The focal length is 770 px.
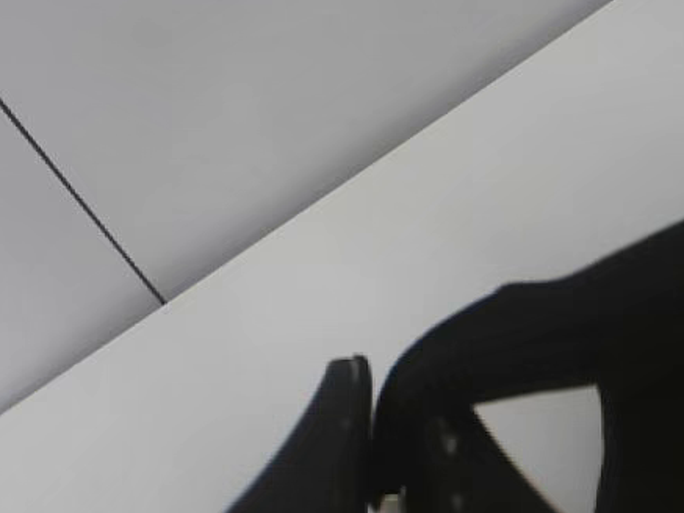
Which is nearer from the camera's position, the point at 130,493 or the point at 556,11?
the point at 130,493

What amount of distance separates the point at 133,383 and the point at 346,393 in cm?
32.2

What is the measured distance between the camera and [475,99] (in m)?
0.49

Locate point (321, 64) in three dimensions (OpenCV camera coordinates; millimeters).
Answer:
(-13, -119, 474)

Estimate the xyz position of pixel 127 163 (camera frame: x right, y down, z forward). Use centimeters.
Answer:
(-12.3, -5.4, 44.6)

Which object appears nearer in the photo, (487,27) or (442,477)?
(442,477)

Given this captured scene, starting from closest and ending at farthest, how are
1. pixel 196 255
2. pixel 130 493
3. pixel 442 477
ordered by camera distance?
1. pixel 442 477
2. pixel 130 493
3. pixel 196 255

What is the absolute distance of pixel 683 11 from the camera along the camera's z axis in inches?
19.53

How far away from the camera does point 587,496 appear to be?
0.30 metres

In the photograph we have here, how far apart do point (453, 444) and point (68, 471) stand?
0.33m

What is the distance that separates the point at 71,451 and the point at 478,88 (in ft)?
1.15

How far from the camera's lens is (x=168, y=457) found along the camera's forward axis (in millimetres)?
366

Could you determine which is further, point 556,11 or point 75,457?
point 556,11

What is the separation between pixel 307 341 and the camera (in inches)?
15.39

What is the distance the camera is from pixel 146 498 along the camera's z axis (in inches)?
13.95

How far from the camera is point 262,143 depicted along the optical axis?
48.1 centimetres

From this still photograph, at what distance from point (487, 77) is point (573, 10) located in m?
0.08

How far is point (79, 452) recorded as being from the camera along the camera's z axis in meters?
0.39

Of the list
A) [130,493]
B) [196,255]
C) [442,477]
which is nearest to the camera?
[442,477]

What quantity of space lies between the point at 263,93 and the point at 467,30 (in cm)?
15.2

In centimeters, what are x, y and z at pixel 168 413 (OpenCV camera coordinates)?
(-8.4, 7.6, 38.4)

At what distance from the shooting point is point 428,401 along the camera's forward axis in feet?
0.33

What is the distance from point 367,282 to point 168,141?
146 mm
